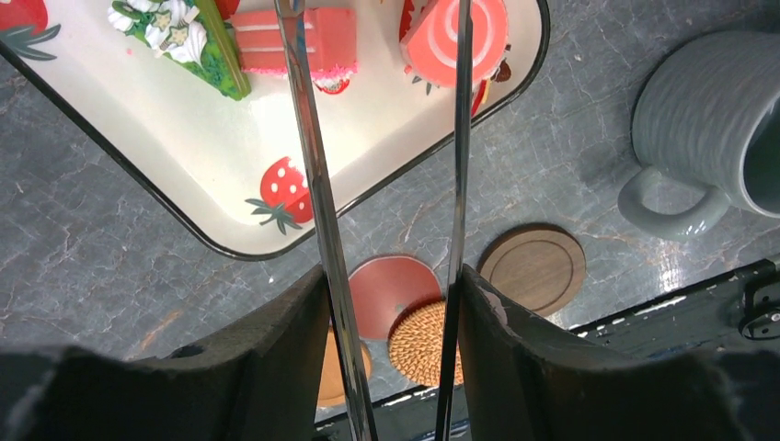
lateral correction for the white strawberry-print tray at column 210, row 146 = Left.
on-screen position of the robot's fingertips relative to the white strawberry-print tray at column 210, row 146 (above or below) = Below.
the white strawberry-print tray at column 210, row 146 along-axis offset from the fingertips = 4.8 in.
